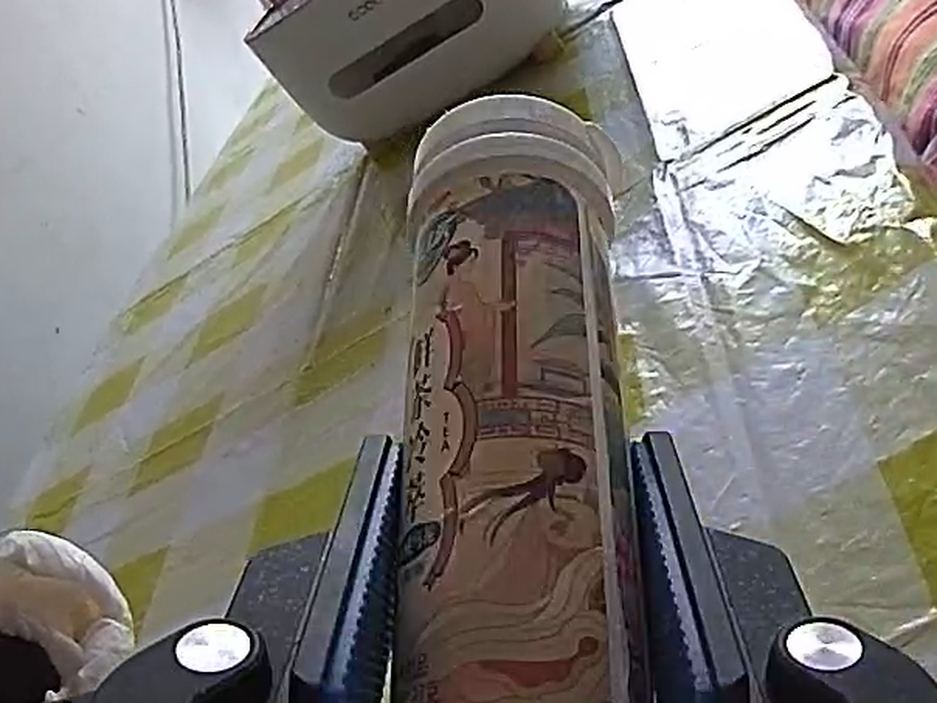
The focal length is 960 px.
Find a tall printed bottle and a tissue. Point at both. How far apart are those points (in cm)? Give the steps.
Tall printed bottle: pixel (515, 447), depth ≈ 10.8 cm
Tissue: pixel (34, 595), depth ≈ 15.9 cm
Offset in the image plane ≈ 10.3 cm
Depth offset = 15.9 - 10.8 = 5.1 cm
Straight-line distance = sqrt(offset in the image plane^2 + depth offset^2) = sqrt(10.3^2 + 5.1^2) = 11.5 cm
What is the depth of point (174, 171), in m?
1.26
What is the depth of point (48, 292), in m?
0.96
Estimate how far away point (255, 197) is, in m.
0.76
